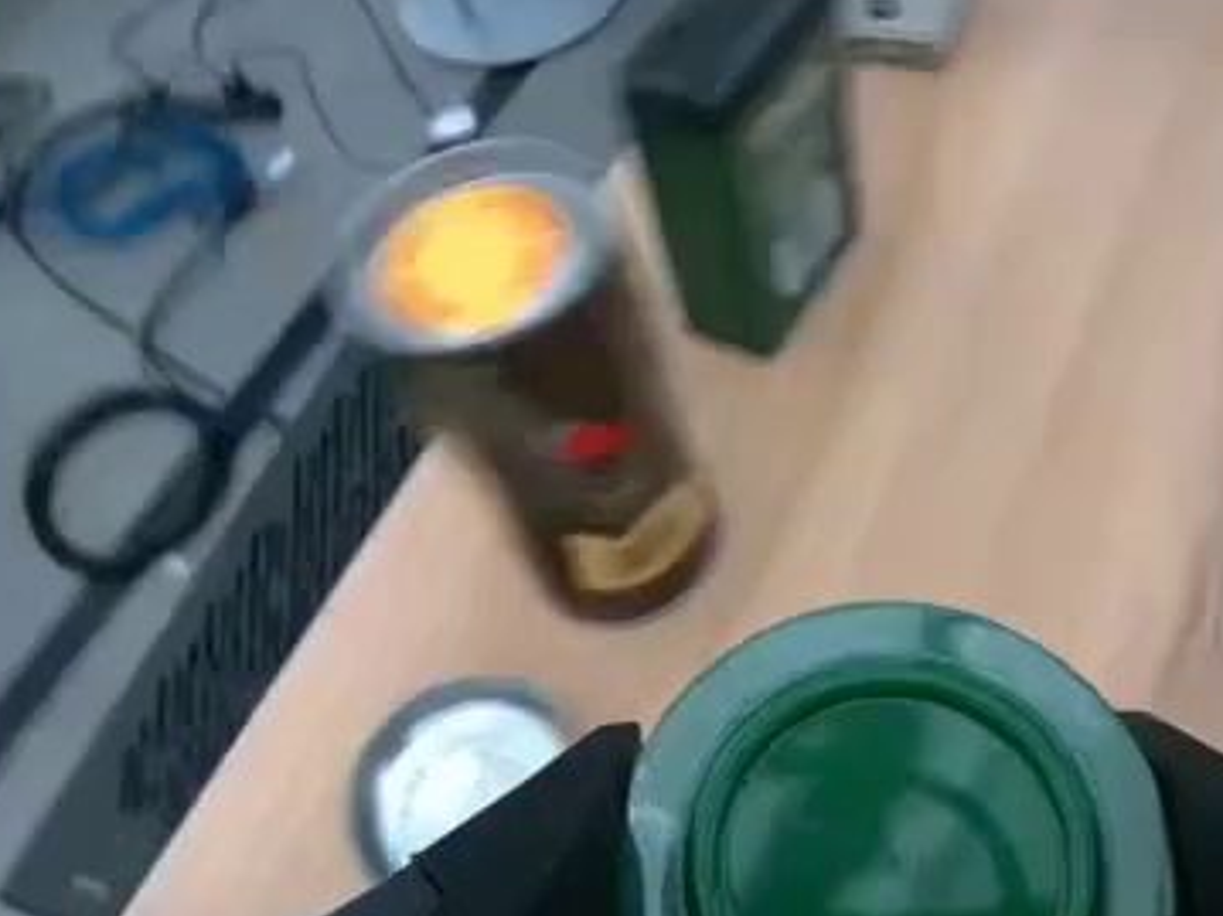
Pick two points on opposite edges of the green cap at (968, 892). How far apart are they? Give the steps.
Physical size ≈ 4.3 cm
Opposite edges: (621, 892), (1173, 892)
Size in pixels = 1173 − 621 = 552 px
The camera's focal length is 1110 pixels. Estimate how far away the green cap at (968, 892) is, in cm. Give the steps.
Distance = focal length × physical size ÷ size in pixels = 1110 × 4.3 ÷ 552 = 8.6 cm
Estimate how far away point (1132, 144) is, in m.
0.32
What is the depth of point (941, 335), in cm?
29.4
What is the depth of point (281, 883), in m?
0.25
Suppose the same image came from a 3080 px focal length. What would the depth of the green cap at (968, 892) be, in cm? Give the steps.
Distance = focal length × physical size ÷ size in pixels = 3080 × 4.3 ÷ 552 = 24.0 cm
